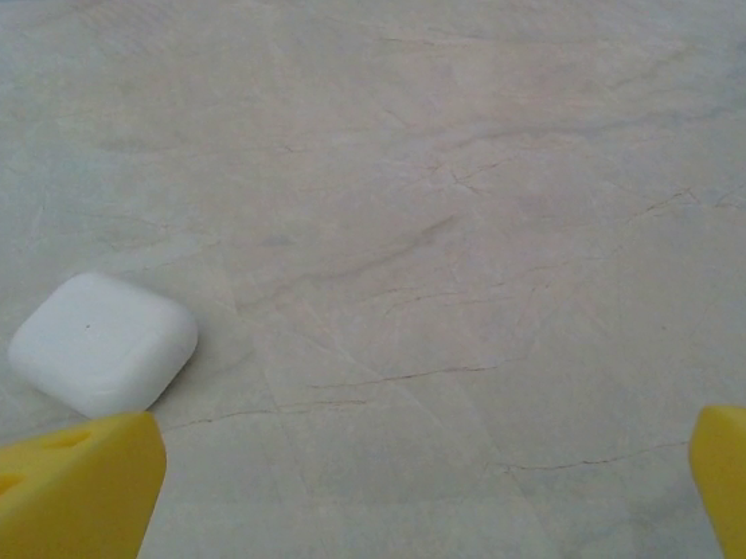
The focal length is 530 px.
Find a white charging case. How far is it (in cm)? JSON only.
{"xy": [104, 341], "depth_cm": 17.3}
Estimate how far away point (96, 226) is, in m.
0.24
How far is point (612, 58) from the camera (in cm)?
29.8
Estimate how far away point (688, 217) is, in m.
0.22
